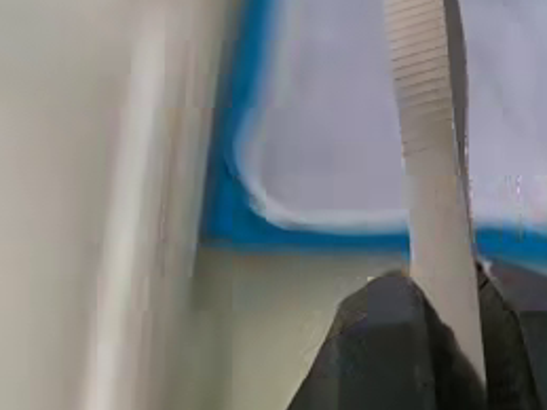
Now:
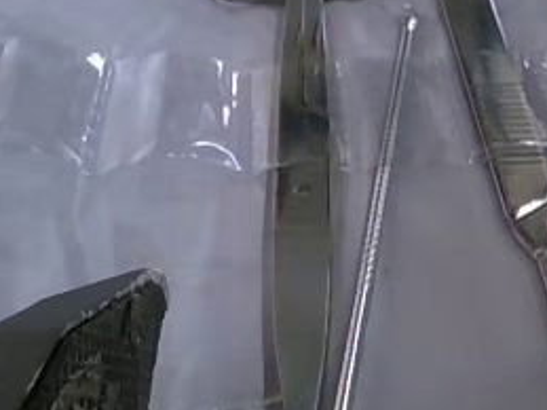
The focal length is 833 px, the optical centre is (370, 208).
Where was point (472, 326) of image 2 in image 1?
out of view
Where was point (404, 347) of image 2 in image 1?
out of view
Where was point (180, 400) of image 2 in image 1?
out of view
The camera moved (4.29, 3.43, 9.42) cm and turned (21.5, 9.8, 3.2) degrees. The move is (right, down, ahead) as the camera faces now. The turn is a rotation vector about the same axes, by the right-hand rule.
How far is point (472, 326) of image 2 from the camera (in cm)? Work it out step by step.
In image 1: out of view, so can't triangulate
Depth by eye ≈ 11.0 cm
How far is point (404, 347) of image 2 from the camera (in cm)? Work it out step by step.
In image 1: out of view, so can't triangulate
Depth by eye ≈ 10.8 cm
